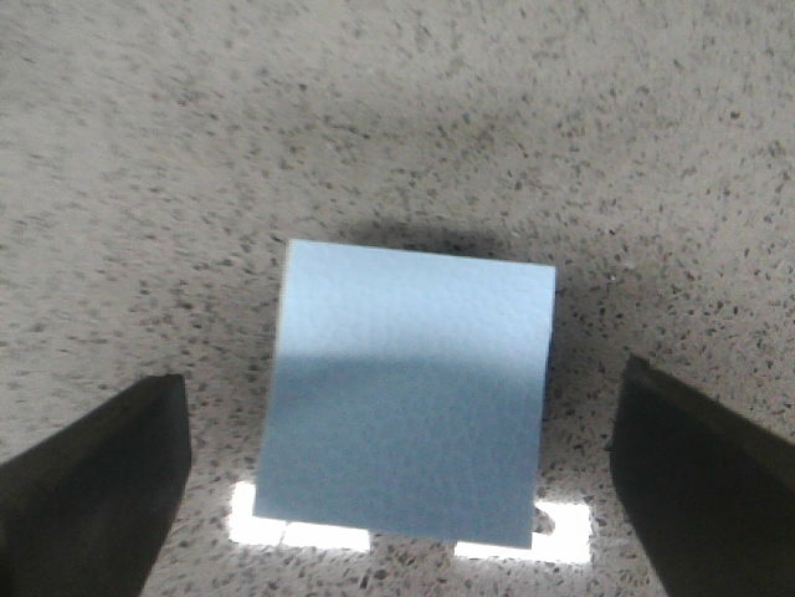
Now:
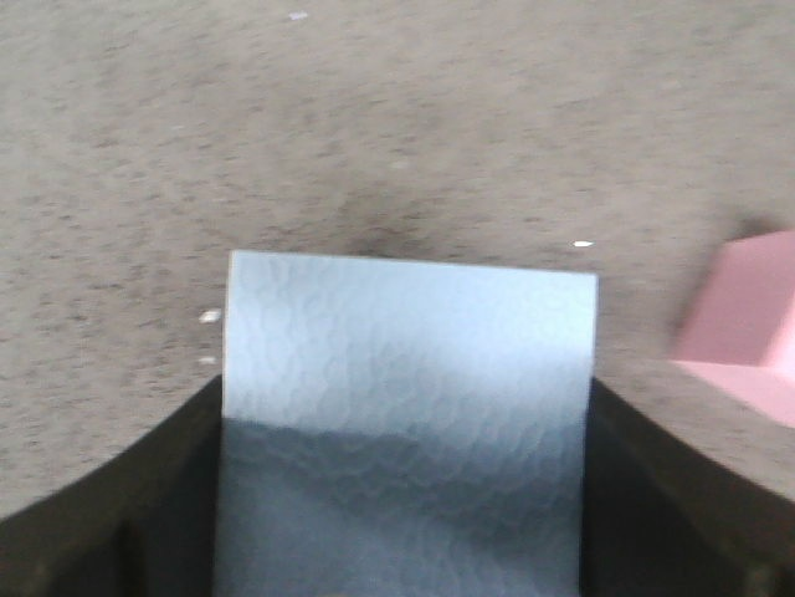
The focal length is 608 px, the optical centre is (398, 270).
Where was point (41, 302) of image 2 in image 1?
[144, 288]
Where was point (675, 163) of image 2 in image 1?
out of view
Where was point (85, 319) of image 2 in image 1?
[195, 301]
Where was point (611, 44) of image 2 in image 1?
out of view
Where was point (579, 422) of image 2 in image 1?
moved
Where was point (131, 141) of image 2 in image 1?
[224, 87]
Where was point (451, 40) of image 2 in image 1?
out of view
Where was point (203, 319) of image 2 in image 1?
hidden
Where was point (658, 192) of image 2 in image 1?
out of view
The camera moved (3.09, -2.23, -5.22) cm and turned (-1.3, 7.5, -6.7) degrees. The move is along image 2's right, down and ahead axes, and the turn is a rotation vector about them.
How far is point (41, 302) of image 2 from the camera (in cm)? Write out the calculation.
Match in image 1: (144, 288)
Lens distortion: small
With the camera's turn undone = (144, 288) rotated by (1.3, -7.5, 6.7) degrees = (45, 238)
Disparity in y = 238 - 302 = -64 px
Pixels from centre = 238 - 270 = -32 px
Depth = (focal length · move down - pixels from centre · move ahead) / disparity = (608 · (-2.23) - (-32) · (-5.22)) / (-64) = (-1355.84 - 167.04) / (-64) = -1522.88 / (-64) = 23.8 cm
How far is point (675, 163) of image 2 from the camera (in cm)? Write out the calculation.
Match in image 1: out of view, so can't triangulate
Depth by eye ≈ 27.9 cm
